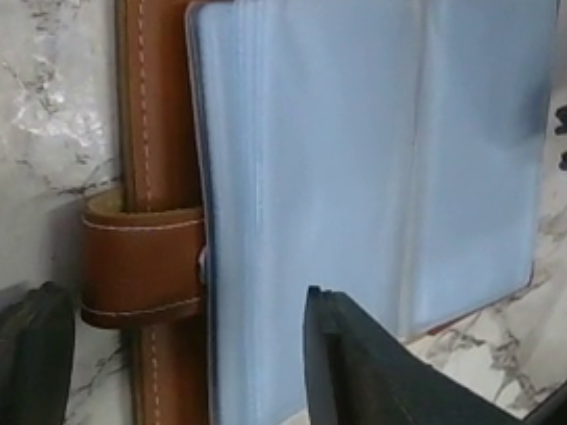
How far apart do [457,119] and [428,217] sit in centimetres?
2.7

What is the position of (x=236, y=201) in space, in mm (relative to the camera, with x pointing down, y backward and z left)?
(-2, -159, 9)

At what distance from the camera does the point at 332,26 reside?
0.170m

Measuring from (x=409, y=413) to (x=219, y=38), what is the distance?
0.085 m

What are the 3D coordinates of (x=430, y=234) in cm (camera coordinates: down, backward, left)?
(0.6, -22.4, -3.9)

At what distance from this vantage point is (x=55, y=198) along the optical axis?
14.7 centimetres

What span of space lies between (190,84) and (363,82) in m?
0.046

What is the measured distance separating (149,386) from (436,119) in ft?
0.338

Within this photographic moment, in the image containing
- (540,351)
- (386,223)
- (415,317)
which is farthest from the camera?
(540,351)

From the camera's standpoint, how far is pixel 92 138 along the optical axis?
150mm

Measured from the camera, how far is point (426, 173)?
0.217 m

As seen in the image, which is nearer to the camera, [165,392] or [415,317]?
[165,392]

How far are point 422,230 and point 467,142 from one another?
0.028 metres

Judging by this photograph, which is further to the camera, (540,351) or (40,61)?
(540,351)

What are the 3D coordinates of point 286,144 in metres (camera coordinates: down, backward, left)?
(-0.014, -0.166, 0.000)

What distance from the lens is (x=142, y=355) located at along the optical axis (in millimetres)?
164

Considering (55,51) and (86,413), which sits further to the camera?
(86,413)

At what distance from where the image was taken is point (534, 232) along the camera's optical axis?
10.29 inches

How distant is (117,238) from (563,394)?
252 millimetres

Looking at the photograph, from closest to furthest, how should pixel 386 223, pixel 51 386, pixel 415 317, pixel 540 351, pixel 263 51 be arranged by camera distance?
pixel 51 386, pixel 263 51, pixel 386 223, pixel 415 317, pixel 540 351

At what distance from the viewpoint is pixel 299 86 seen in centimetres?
16.6

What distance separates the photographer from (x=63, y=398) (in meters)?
0.145

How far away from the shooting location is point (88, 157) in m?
0.150
